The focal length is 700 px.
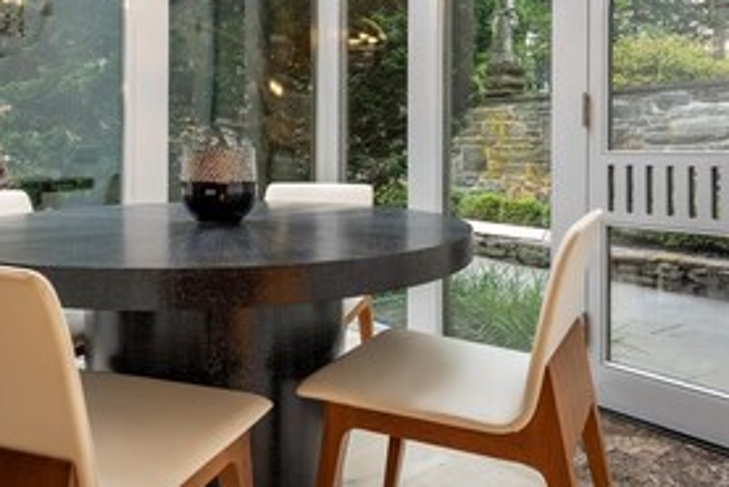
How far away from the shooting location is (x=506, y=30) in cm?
302

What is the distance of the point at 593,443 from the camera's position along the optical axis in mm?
1677

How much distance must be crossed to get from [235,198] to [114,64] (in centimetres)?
182

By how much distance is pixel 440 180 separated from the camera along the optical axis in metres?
3.36

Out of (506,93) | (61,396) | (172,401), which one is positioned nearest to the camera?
(61,396)

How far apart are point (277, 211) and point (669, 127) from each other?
4.61 feet

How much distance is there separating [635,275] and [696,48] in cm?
84

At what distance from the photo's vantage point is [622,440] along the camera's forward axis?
2543 mm

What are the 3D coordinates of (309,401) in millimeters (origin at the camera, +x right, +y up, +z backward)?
(-136, -371, -1776)

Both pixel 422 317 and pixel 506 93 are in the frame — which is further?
pixel 422 317

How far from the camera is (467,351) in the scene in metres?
1.74

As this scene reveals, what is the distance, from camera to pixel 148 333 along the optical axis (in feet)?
5.36

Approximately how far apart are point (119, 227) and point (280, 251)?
0.59m

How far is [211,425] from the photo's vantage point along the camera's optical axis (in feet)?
4.43

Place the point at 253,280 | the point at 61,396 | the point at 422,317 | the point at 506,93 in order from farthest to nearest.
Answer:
the point at 422,317 → the point at 506,93 → the point at 253,280 → the point at 61,396

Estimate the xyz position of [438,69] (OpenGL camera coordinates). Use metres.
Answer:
(0.35, 0.84, -3.28)

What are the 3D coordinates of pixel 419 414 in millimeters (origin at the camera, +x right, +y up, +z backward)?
(106, -322, -1428)

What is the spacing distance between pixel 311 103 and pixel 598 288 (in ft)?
6.52

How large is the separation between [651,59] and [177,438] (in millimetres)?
2067

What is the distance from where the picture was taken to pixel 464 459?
242cm

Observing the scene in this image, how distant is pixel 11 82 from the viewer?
2.98 meters

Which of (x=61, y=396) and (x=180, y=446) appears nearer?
(x=61, y=396)

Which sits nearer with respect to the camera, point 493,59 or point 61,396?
point 61,396
